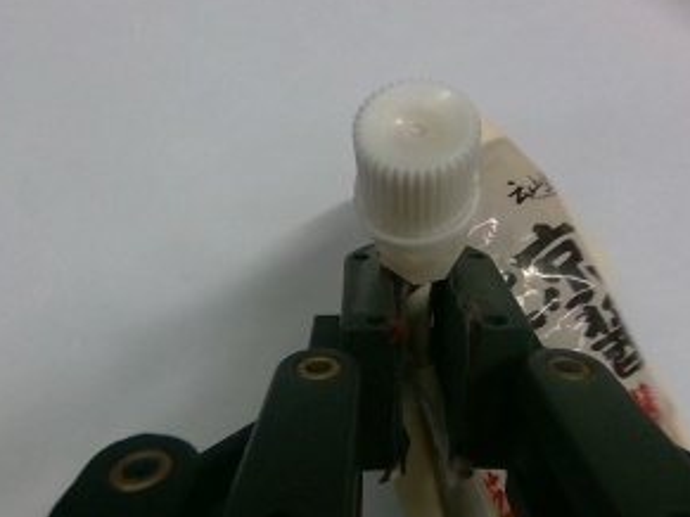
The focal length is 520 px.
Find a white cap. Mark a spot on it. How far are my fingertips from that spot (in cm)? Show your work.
Where the fingertips would meet: pixel (409, 304), depth ~ 11.4 cm
White cap: pixel (416, 136), depth ~ 7.7 cm
Ahead = object depth - fingertip depth = 7.7 - 11.4 = -3.7 cm
Right of the fingertips ~ -0.2 cm
Down from the fingertips ~ -2.7 cm
Distance = sqrt(ahead**2 + right**2 + down**2) = sqrt((-3.7)**2 + (-0.2)**2 + (-2.7)**2) = 4.6 cm
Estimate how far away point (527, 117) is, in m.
0.174
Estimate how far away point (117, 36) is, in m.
0.187
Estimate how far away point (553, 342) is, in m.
0.100
